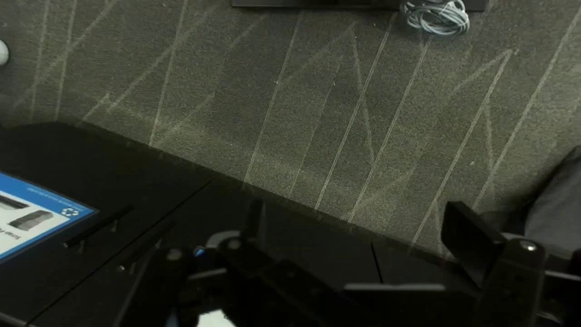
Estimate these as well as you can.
- Give me the range from the camera to the spot at (424, 111). I need it in inches.
- 35.8 inches.
- Give me the range from the camera to the spot at (278, 271). I need it in inches.
- 3.7 inches.
- Give me the range from the camera to the spot at (330, 242). I need it in inches.
- 32.1 inches.
- Give me the range from the camera to the spot at (184, 136). I need it in inches.
- 39.4 inches.
